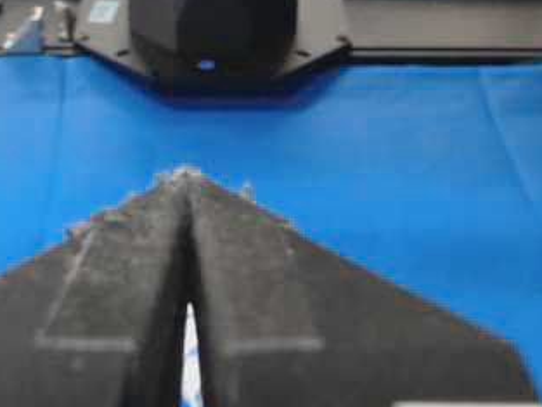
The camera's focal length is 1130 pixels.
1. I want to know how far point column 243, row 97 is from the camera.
765 mm
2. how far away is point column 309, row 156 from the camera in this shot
709 mm
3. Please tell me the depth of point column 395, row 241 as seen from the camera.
637 mm
